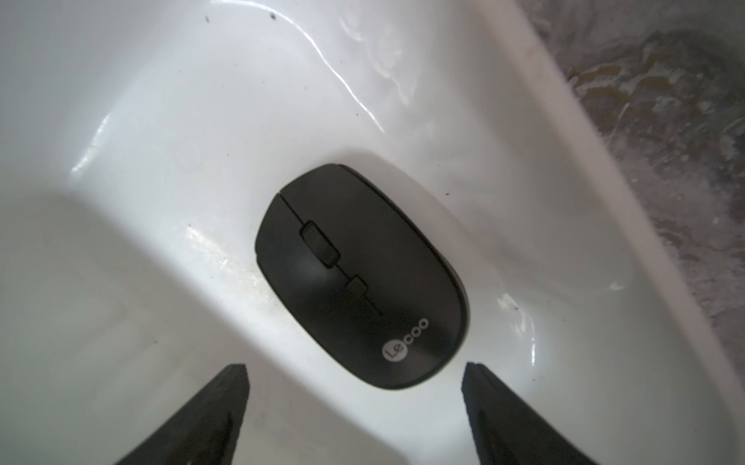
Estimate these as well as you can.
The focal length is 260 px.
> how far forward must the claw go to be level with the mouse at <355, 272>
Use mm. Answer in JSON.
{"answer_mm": 21}
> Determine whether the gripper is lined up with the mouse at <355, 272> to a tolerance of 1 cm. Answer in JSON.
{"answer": false}
